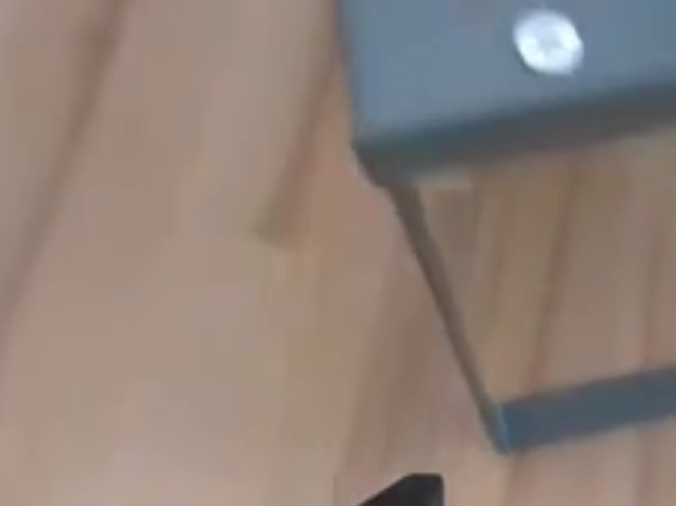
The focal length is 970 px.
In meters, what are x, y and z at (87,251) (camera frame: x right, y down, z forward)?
(-0.076, 0.001, 0.334)

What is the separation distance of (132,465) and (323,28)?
162 millimetres

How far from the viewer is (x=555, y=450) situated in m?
0.265

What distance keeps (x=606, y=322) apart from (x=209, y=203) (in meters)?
0.134

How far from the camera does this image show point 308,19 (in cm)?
35.8

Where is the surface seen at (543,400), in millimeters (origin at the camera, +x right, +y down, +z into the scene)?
(59, 42, 272)

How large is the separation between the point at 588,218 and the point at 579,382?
0.055 meters

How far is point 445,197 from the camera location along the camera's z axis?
0.312 m

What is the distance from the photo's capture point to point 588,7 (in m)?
0.142

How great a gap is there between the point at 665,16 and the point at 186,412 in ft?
0.665

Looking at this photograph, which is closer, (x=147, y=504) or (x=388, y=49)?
(x=388, y=49)

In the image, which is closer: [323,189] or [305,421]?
[305,421]

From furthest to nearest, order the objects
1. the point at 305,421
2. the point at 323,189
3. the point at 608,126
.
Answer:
1. the point at 323,189
2. the point at 305,421
3. the point at 608,126

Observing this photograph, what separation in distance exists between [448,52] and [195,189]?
0.660 feet

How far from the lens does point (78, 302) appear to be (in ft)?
1.070

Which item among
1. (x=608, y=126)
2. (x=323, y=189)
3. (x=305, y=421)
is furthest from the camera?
(x=323, y=189)

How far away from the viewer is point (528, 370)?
278mm

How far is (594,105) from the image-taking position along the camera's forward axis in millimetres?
134

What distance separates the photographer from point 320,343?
29.9cm

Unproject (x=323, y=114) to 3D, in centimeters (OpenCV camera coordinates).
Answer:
(-0.3, -4.6, 33.7)

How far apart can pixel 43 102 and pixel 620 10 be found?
10.46 inches

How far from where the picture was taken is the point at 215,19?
36.7 cm
